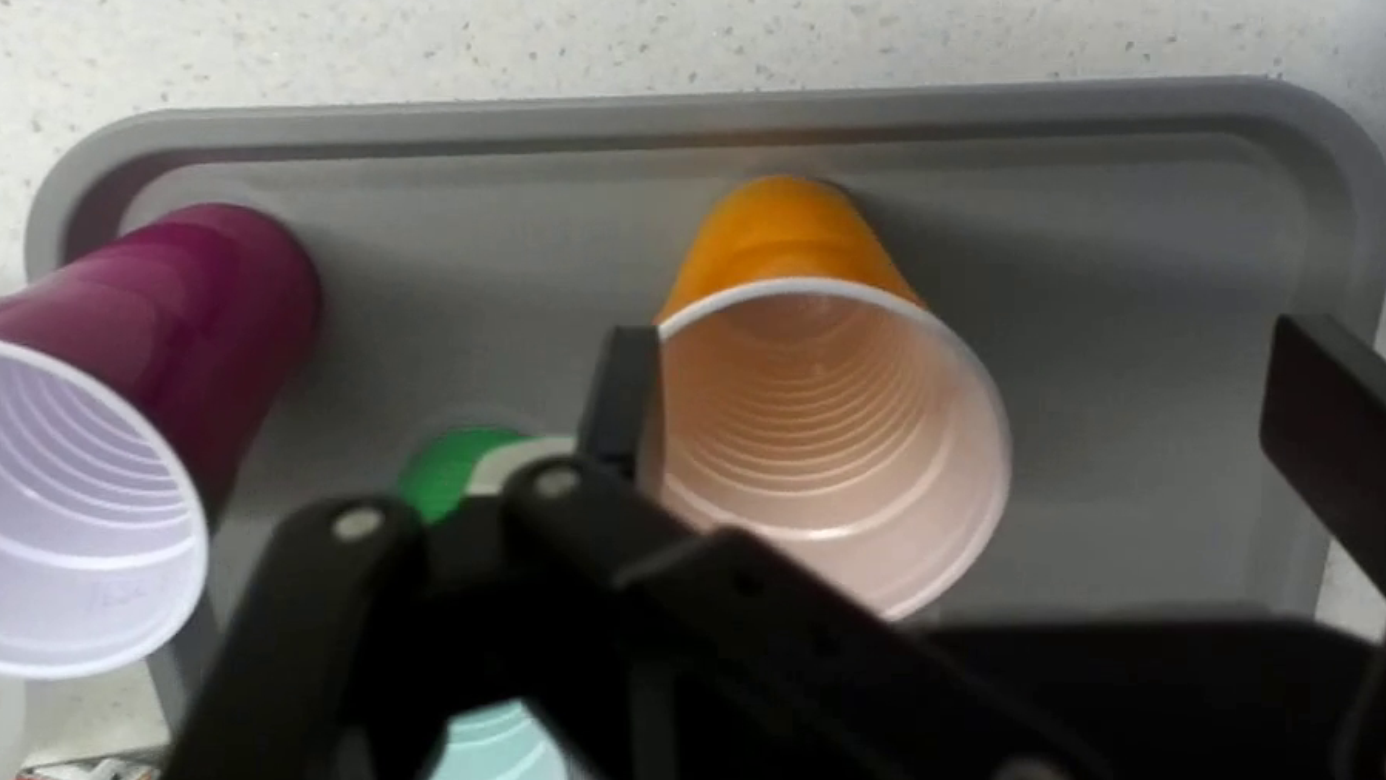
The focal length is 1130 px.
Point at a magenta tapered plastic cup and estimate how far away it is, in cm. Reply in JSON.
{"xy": [13, 449], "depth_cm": 29.8}
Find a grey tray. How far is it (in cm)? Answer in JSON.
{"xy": [1116, 218], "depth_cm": 35.2}
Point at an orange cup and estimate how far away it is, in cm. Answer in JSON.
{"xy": [836, 446], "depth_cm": 31.2}
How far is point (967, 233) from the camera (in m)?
0.353
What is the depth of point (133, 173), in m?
0.335
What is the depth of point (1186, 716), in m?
0.083
